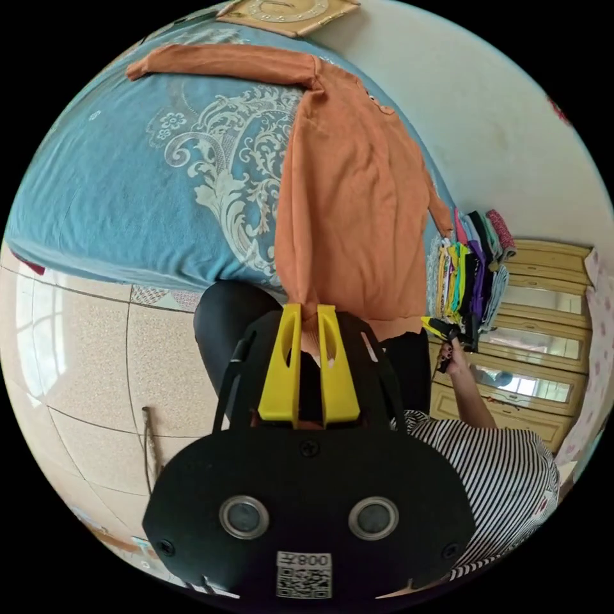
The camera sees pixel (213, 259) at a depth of 23 centimeters.
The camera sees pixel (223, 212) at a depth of 21 centimeters.
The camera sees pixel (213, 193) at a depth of 20 centimeters.
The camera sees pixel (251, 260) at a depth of 25 centimeters.
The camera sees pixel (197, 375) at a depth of 80 centimeters.
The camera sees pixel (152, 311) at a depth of 62 centimeters.
